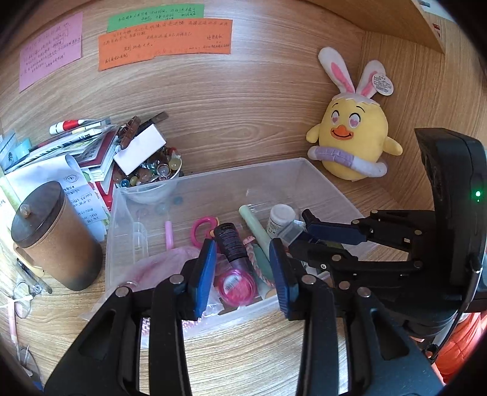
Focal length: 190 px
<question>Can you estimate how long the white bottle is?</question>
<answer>4cm</answer>
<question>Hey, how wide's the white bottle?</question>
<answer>2cm</answer>
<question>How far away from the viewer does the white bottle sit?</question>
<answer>20cm</answer>
